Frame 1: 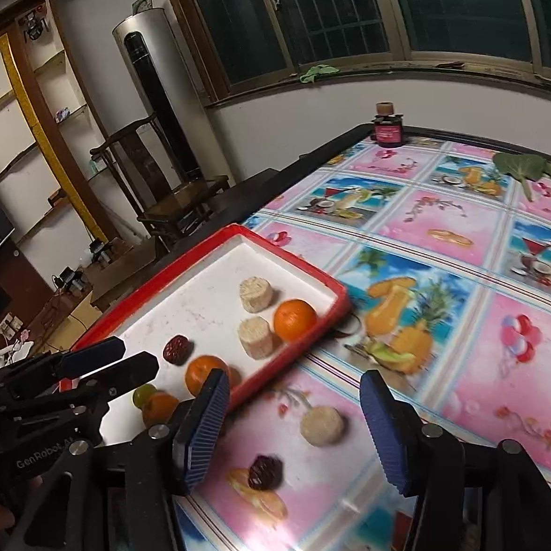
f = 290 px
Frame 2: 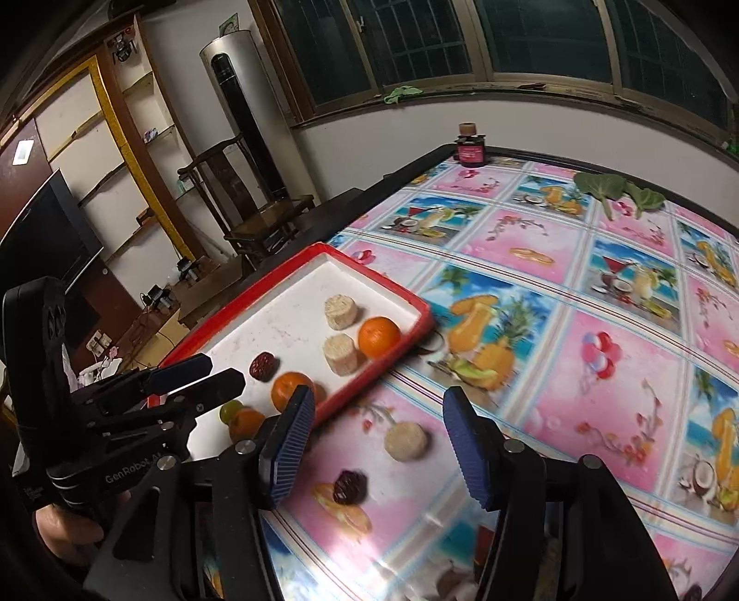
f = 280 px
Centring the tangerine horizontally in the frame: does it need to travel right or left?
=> right
